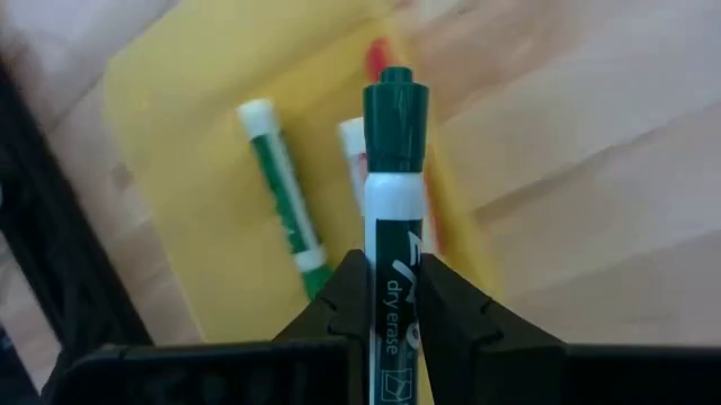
**Can you estimate how wide the green cap at pixel (394, 102) actually is? In metres, please.**
about 0.016 m

**Compute the real length of the green cap at pixel (394, 102). In metres, please.**
about 0.027 m

**Which has the larger distance to the camera, the green-labelled marker at pixel (283, 191) or the green cap at pixel (394, 102)?**
the green-labelled marker

